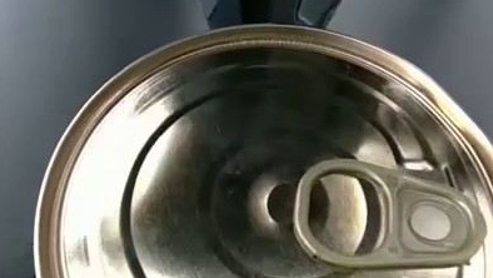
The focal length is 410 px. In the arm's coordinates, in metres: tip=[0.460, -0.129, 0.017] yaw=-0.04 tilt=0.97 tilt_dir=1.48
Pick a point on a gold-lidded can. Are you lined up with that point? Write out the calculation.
Gold-lidded can: at (280, 211)
Where the gripper would land if it went straight down: (264, 235)
Gap right in the picture ≈ -0.003 m
Gap up in the picture ≈ -0.011 m, after correcting for the viewing angle (in raw pixels, the point is above the landing spot)
Picture right, in the arm's axes = (cos(yaw), sin(yaw)) = (cos(-0.04), sin(-0.04)) = (0.999, -0.040)
Picture up, in the arm's axes = (-sin(yaw), cos(yaw)) = (0.040, 0.999)
Move = gap right × picture right + gap up × picture up = -0.003 × (0.999, -0.040) + (-0.011) × (0.040, 0.999) = (-0.003, -0.011) m
Target = tip + move = (0.460, -0.129) + (-0.003, -0.011) = (0.457, -0.140) m
Length of the move = √((-0.003)² + (-0.011)²) = 0.011 m
Lined up (within 0.02 m)? 0.011 < 0.02, so yes
